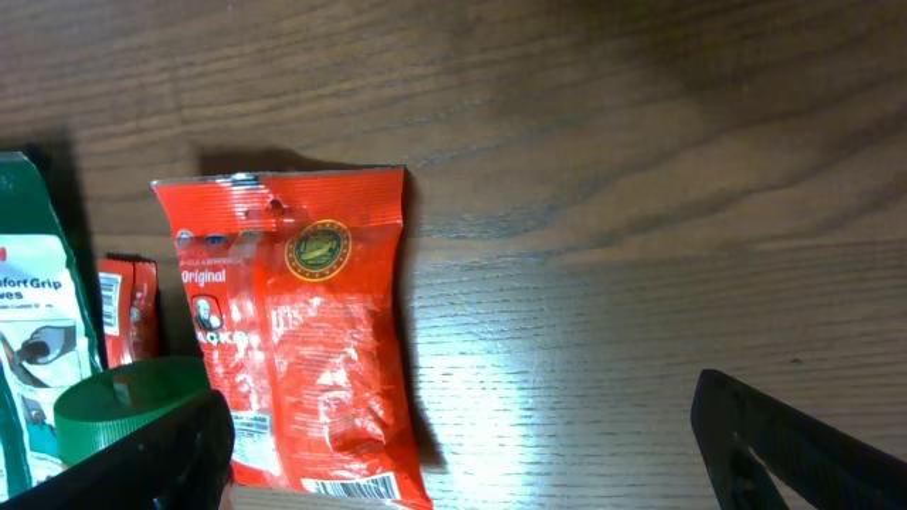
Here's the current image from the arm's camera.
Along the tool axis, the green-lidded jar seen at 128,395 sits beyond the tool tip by 9 cm.
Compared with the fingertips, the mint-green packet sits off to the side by 22 cm to the left.
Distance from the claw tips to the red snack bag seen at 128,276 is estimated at 22 cm.
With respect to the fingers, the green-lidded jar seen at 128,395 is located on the left.
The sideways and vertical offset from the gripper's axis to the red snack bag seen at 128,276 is 17 cm to the left and 4 cm down.
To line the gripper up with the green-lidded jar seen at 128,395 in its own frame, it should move 15 cm to the left and 8 cm down.
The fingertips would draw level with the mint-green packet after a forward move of 13 cm.
